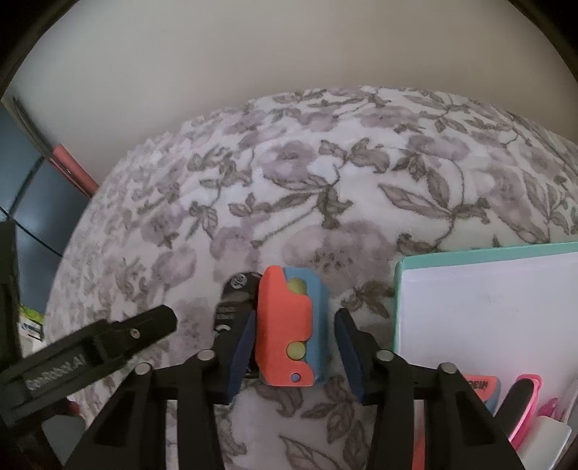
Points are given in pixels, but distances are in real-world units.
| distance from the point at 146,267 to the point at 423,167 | 30 cm |
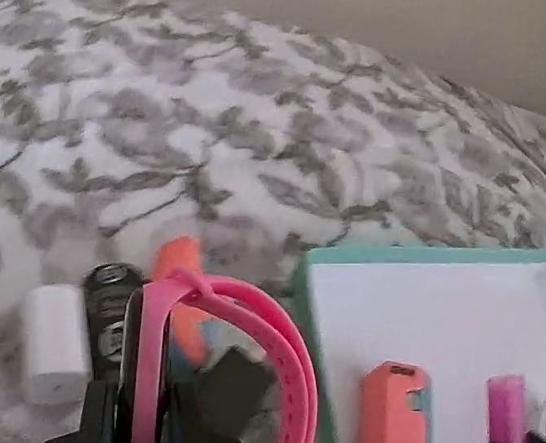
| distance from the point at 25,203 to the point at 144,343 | 20 cm |
